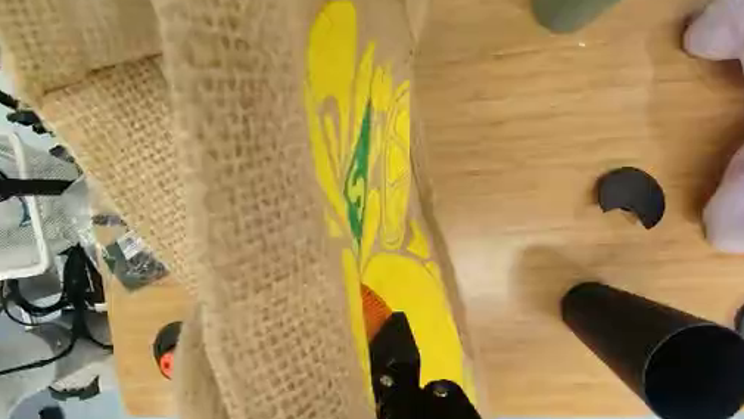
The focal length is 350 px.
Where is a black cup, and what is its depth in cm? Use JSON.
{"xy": [687, 365], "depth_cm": 31.5}
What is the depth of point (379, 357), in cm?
13.9
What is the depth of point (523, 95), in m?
0.41
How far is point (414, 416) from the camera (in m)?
0.12
